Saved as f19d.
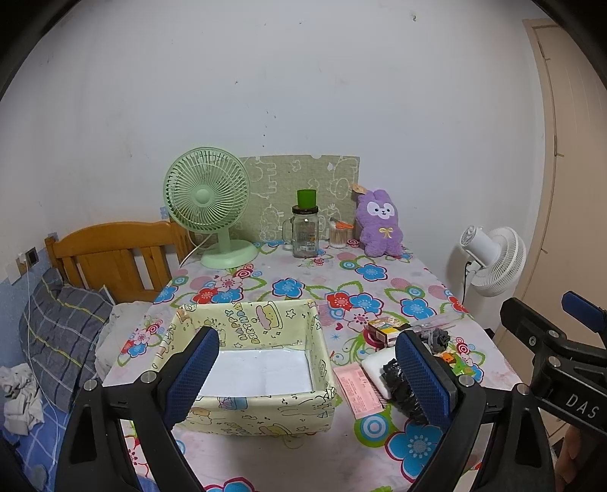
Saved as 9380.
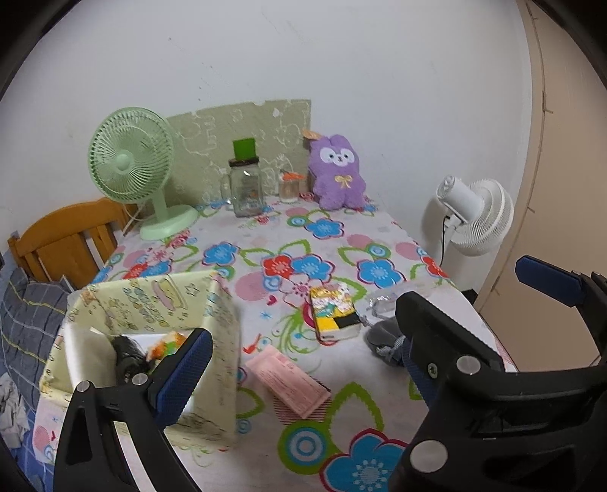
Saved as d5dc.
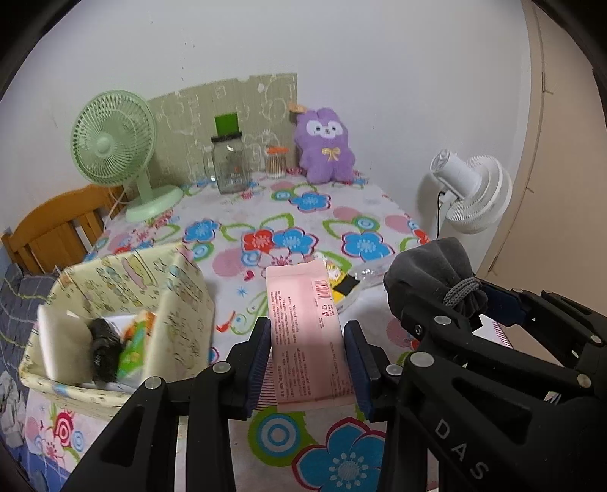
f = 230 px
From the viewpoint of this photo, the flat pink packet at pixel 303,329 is 0.123 m away.
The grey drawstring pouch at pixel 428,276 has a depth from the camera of 0.109 m.
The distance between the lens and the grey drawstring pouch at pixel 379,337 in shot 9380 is 0.240 m.
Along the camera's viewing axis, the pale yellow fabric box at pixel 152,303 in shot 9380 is 0.223 m out.
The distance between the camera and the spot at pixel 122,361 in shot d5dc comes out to 0.163 m.
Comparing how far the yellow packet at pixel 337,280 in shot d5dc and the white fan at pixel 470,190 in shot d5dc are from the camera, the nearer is the yellow packet.
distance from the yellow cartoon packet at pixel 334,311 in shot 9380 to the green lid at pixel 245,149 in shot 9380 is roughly 0.404 m
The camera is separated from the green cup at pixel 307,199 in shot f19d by 0.606 m.
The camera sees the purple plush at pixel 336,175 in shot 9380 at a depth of 0.542 m.
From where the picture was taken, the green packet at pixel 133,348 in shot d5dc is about 0.169 m away.
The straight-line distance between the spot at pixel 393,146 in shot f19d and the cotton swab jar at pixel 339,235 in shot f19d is 0.358 m.
